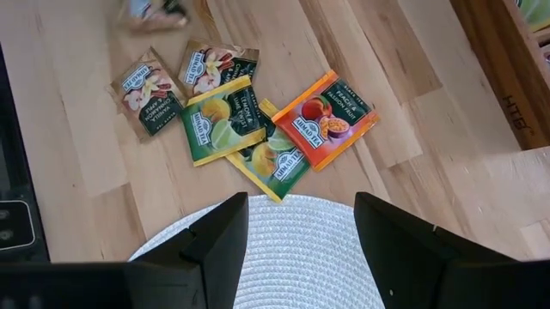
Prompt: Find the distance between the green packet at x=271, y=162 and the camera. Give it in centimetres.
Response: 25.1 cm.

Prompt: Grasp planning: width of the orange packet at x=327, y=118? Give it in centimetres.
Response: The orange packet at x=327, y=118: about 7.3 cm.

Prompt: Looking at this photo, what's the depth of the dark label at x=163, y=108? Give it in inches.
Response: Depth: 10.5 in.

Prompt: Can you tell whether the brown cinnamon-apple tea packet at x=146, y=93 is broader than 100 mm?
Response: No.

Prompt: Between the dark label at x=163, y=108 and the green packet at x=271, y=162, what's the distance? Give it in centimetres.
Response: Somewhere around 11.8 cm.

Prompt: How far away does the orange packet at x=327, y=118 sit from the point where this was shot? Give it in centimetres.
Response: I'd estimate 25.3 cm.

